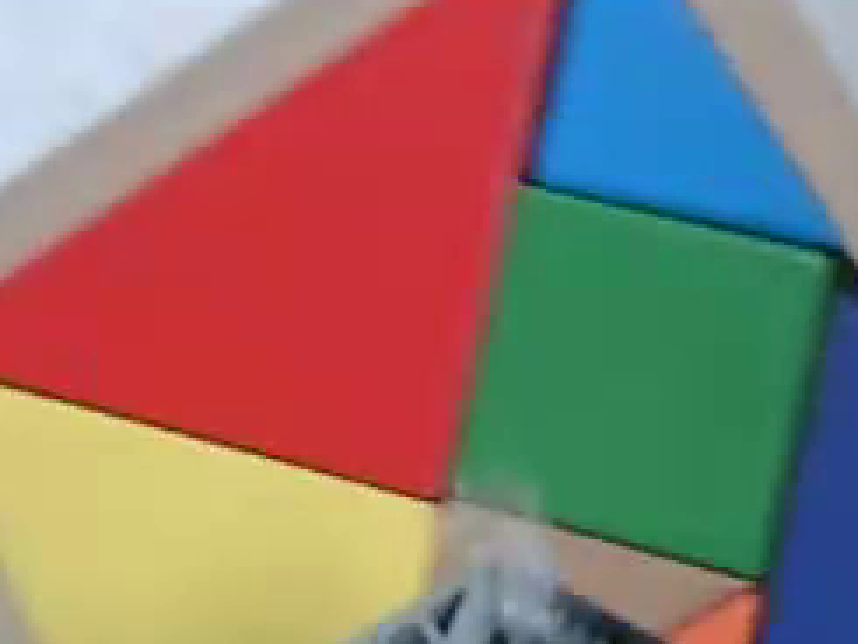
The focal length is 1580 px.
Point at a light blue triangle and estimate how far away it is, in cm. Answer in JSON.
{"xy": [653, 124], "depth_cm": 17.0}
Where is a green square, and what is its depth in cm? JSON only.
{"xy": [639, 411], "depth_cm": 16.7}
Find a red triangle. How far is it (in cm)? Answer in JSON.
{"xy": [288, 292], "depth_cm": 17.7}
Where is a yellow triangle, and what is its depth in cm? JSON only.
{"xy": [187, 572], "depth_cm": 17.6}
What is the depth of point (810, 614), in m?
0.163
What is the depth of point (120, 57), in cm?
19.3
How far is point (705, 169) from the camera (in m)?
0.168
